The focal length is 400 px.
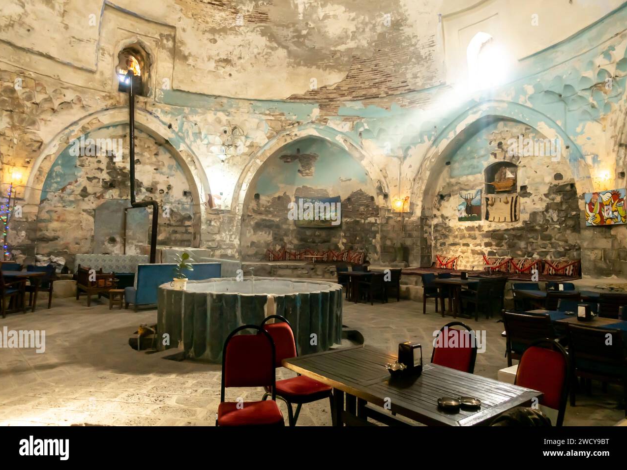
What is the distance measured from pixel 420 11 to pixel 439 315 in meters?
8.94

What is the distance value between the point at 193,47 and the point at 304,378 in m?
12.1

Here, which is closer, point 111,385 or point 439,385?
point 439,385

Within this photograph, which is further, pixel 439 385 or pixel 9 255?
pixel 9 255

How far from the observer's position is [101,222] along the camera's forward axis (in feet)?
38.1

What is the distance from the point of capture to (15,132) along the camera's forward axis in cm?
965

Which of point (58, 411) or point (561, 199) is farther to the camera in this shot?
point (561, 199)

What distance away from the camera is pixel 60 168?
10943 millimetres

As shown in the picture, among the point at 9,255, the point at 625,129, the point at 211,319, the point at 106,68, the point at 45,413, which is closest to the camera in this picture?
the point at 45,413

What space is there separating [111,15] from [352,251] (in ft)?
33.3

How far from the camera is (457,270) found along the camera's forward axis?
1181 centimetres

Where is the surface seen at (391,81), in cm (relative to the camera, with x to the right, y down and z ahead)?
(245, -482, 1246)

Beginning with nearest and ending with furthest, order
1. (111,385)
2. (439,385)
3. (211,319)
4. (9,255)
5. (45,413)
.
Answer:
1. (439,385)
2. (45,413)
3. (111,385)
4. (211,319)
5. (9,255)

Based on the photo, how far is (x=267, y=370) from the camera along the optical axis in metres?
2.76

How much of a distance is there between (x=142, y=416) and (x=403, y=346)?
88.5 inches

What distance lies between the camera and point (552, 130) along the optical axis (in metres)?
9.43

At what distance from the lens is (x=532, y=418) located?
1.69 metres

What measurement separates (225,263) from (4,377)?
6167 millimetres

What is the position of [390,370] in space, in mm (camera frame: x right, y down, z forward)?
(465, 821, 2409)

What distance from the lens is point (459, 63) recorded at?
11.3 m

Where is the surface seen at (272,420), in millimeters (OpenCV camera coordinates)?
(-238, 1065, 2288)

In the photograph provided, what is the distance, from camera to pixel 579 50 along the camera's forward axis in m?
8.55

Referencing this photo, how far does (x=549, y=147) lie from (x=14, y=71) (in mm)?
13037
